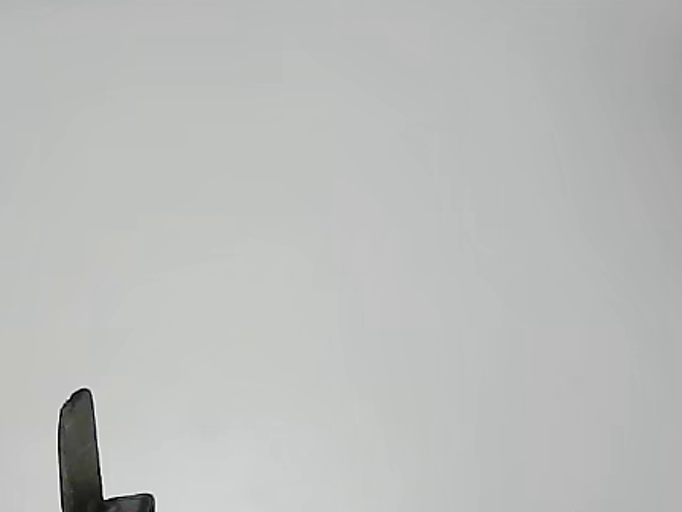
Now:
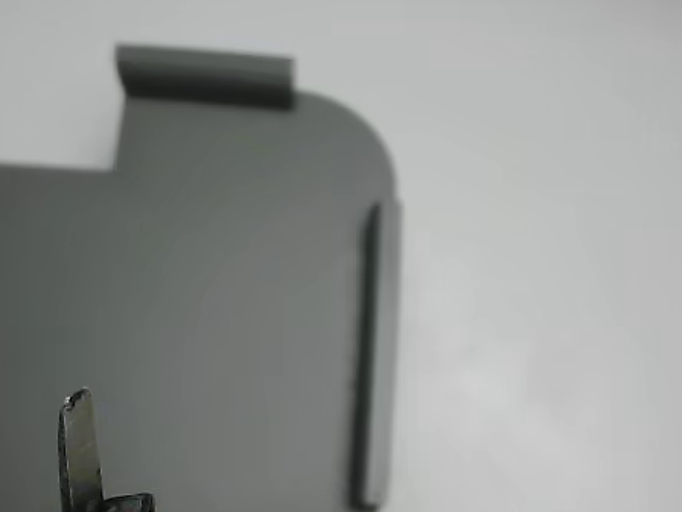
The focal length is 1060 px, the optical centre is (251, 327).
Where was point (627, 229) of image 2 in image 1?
[113, 182]
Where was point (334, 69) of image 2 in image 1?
out of view
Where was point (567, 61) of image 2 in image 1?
[35, 44]
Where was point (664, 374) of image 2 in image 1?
[181, 318]
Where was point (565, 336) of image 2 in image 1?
[50, 308]
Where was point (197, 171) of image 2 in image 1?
out of view
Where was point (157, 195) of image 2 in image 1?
out of view
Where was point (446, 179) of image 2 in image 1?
out of view
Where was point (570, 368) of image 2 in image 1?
[61, 339]
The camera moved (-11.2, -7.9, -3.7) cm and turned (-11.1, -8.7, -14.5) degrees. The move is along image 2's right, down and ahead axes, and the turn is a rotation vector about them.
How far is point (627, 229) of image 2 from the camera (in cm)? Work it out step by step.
Same point in image 1: (113, 182)
Lens distortion: too large to triangulate
Depth ≈ 36.5 cm
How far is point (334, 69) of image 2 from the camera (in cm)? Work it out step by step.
Same point in image 1: out of view, so can't triangulate
Depth ≈ 38.5 cm
